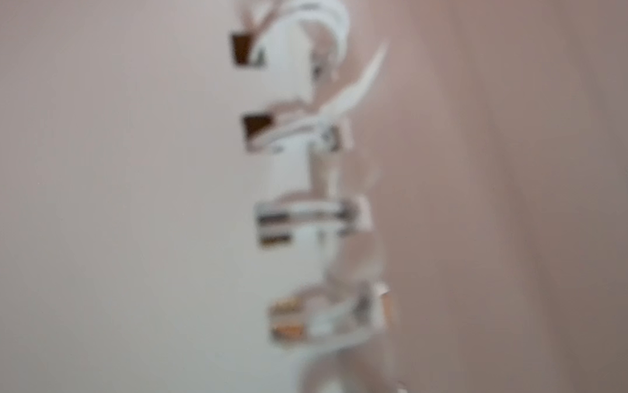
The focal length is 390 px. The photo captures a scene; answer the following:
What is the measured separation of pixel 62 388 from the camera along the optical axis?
77 mm

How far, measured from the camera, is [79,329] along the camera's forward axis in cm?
11.0

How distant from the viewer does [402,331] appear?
0.23 m

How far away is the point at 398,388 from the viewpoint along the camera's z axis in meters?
0.23

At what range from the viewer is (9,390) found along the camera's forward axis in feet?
0.31

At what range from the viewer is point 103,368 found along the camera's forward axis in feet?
0.38

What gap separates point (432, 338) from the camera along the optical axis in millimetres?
233
